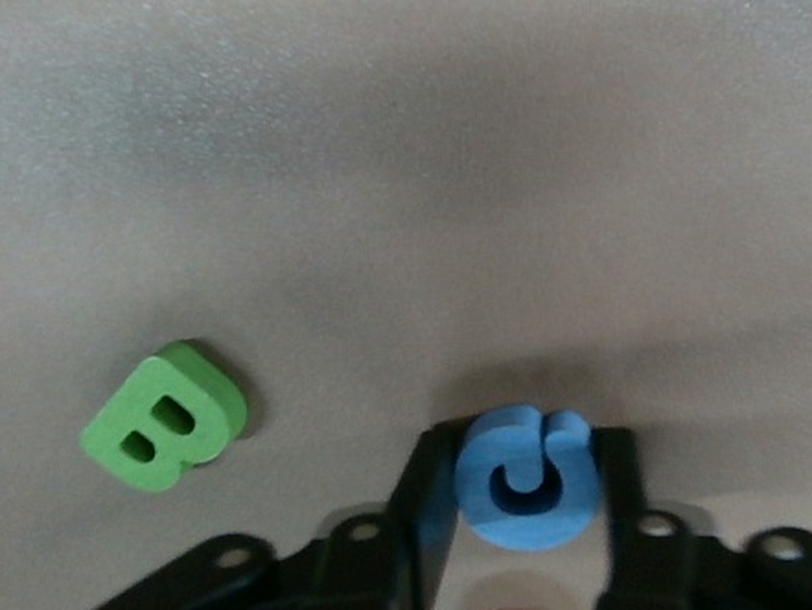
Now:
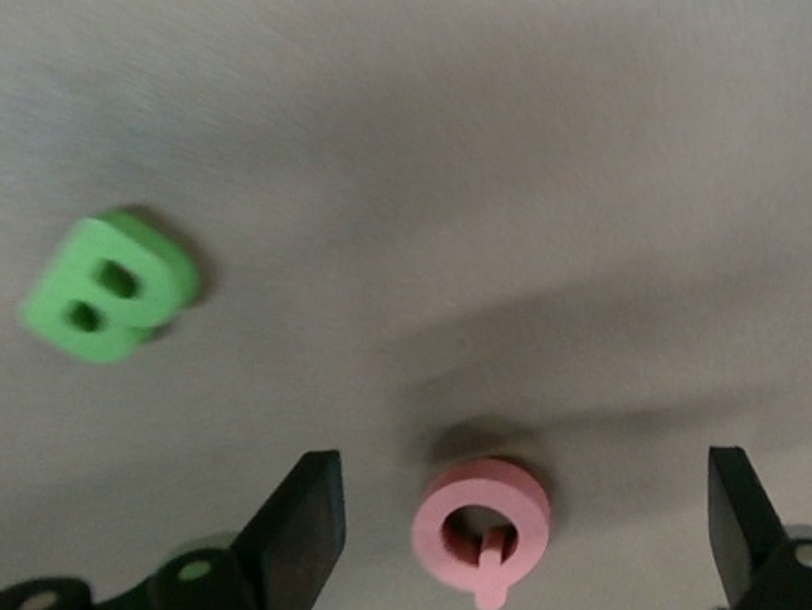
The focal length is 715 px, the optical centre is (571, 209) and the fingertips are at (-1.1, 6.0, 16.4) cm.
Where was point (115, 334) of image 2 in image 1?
[168, 466]
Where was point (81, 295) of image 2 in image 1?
[139, 427]
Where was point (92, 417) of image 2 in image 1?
[138, 534]
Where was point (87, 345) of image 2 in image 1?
[141, 474]
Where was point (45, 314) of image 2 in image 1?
[103, 442]
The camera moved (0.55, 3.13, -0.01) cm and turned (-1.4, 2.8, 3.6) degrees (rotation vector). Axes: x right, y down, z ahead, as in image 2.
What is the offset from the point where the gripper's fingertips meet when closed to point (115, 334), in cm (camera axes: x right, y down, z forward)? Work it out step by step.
In image 1: (168, 466)
Lens distortion: small
Without the rotation = (168, 466) rotated by (1.4, -2.8, -3.6) degrees = (142, 480)
Parallax in y = 480 - 334 = 146 px
Pixels from centre = 480 - 209 = 271 px
Depth = (focal length · move down - pixels from centre · move ahead) / parallax = (715 · 3.13 - 271 · (-0.01)) / 146 = (2237.95 - (-2.71)) / 146 = 2240.66 / 146 = 15.3 cm
Right of the camera = (x - centre x) · depth / focal length = (115 - 571) · 15.3 / 715 = -9.8 cm
Down from the camera = (y - centre y) · depth / focal length = (334 - 209) · 15.3 / 715 = 2.7 cm
From the fingertips = (right, down, depth) - fingertips = (-9.8, 2.7, 15.3) - (-1.1, 6.0, 16.4) = (-8.7, -3.3, -1.1) cm
Would closing now pinch that exact spot? no
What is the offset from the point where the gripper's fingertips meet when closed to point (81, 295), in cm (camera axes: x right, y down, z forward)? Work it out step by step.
In image 1: (139, 427)
Lens distortion: small
Without the rotation = (139, 427) rotated by (1.4, -2.8, -3.6) degrees = (108, 443)
Parallax in y = 443 - 295 = 148 px
Pixels from centre = 443 - 209 = 234 px
Depth = (focal length · move down - pixels from centre · move ahead) / parallax = (715 · 3.13 - 234 · (-0.01)) / 148 = (2237.95 - (-2.34)) / 148 = 2240.29 / 148 = 15.1 cm
Right of the camera ≈ -10.5 cm
Down from the camera ≈ 1.8 cm
From the fingertips = (right, down, depth) - fingertips = (-10.5, 1.8, 15.1) - (-1.1, 6.0, 16.4) = (-9.4, -4.2, -1.3) cm
Would closing now pinch that exact spot? no
